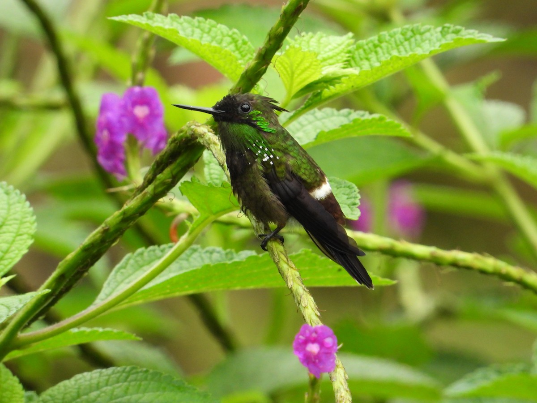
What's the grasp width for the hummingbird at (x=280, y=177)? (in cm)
Roughly 2.1 cm.

